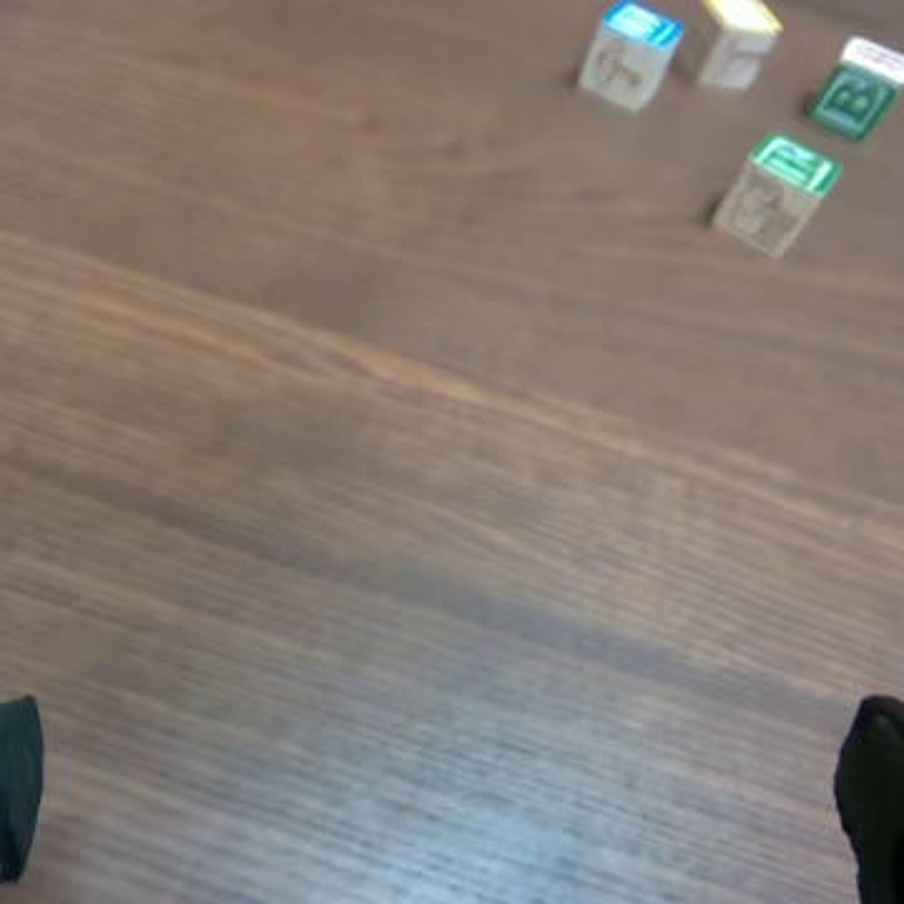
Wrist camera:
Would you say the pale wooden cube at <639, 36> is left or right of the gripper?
My answer: right.

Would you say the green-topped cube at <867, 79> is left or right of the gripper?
My answer: right.

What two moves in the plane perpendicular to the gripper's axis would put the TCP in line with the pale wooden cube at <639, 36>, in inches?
To line the gripper up with the pale wooden cube at <639, 36> in its own frame, it should move 3.9 inches to the right and 3.2 inches up.

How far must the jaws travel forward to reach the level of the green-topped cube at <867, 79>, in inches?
Around 13.3 inches to go.

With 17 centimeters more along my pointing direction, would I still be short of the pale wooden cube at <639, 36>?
yes

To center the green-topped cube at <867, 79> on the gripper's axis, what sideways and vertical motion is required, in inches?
Go 8.3 inches to the right and 2.5 inches up.

